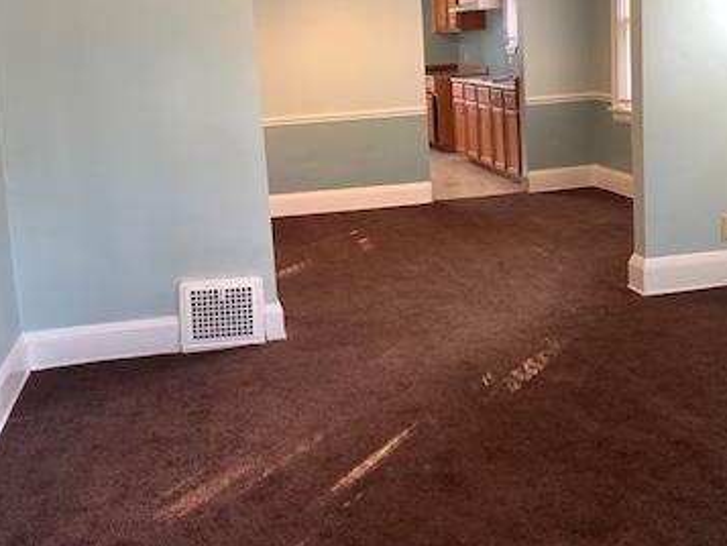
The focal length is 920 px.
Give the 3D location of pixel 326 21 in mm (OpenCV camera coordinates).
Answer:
(-286, -1962, 7016)

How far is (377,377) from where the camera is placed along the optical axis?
146 inches

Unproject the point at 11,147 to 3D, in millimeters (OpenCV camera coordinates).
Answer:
(-1492, -533, 3884)

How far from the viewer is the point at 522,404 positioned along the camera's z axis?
336 centimetres

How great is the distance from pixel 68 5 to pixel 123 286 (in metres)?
1.24

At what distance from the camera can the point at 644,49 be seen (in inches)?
167

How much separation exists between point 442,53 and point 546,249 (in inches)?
253

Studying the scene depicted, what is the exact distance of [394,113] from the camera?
23.9 feet

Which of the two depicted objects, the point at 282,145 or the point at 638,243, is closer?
the point at 638,243

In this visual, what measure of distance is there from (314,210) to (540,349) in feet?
12.1

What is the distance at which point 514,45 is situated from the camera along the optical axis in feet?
29.4

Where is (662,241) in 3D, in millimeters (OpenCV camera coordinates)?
(1476, -157, 4489)

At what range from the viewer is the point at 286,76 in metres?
7.09

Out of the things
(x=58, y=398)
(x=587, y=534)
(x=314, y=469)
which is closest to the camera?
(x=587, y=534)

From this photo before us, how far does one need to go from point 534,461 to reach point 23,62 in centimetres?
260

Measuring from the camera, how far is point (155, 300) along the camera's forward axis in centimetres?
416

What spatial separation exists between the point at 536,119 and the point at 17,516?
18.6 feet

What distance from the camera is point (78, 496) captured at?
2930mm

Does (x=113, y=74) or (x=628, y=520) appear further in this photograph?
(x=113, y=74)

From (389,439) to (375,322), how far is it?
1294 millimetres

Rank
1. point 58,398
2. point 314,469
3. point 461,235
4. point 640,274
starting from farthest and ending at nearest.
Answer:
point 461,235 → point 640,274 → point 58,398 → point 314,469

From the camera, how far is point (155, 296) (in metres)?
4.16

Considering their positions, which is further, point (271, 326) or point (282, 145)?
point (282, 145)
